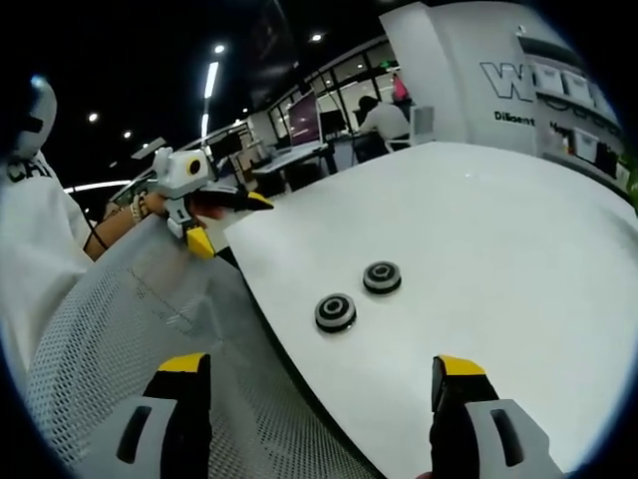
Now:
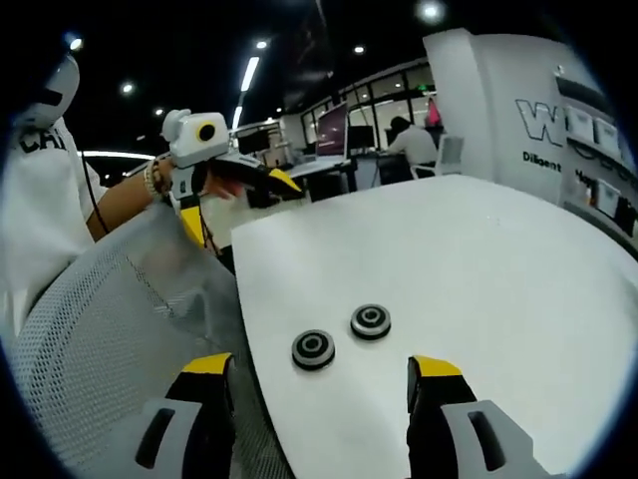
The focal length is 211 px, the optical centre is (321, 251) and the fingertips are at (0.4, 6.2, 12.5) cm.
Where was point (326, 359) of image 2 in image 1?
[349, 319]
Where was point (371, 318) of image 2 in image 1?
[382, 273]
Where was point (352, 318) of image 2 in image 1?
[364, 276]
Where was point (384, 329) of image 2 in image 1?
[395, 282]
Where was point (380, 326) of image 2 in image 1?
[391, 279]
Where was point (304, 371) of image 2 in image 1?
[329, 334]
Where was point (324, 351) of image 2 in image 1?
[346, 311]
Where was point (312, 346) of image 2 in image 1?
[334, 308]
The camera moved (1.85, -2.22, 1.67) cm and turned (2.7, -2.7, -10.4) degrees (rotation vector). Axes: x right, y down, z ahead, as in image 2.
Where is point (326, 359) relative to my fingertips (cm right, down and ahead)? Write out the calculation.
Match in image 1: (349, 319)
Lens distortion: too large to triangulate
Estimated depth ≈ 17.7 cm
Right of the camera ≈ 0.4 cm
Down from the camera ≈ 10.0 cm
From the fingertips = (right, down, depth) - fingertips = (0.4, 10.0, 17.7) - (0.4, 6.2, 12.5) = (0.0, 3.8, 5.2) cm
Between the fingers? no
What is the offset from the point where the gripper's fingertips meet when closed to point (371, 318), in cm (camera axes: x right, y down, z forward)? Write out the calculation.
Match in image 1: (382, 273)
Lens distortion: too large to triangulate
Estimated depth ≈ 21.0 cm
Right of the camera ≈ 5.2 cm
Down from the camera ≈ 7.1 cm
From the fingertips = (right, down, depth) - fingertips = (5.2, 7.1, 21.0) - (0.4, 6.2, 12.5) = (4.8, 0.9, 8.5) cm
Between the fingers? no
